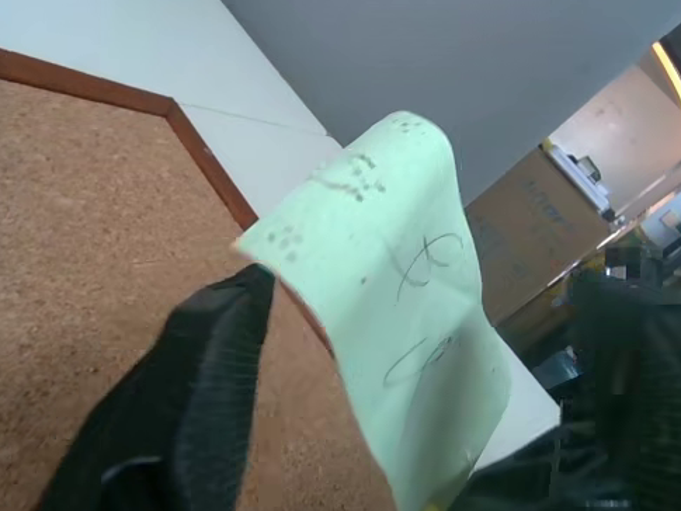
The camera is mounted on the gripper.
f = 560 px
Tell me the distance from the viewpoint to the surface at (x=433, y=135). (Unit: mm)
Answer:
117
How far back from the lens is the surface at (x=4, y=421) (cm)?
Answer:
13.3
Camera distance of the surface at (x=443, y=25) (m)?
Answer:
0.769
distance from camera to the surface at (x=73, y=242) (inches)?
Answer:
7.4
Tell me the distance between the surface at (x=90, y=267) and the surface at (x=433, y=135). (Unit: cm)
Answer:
12.7
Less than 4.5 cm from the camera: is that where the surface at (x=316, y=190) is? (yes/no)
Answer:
no
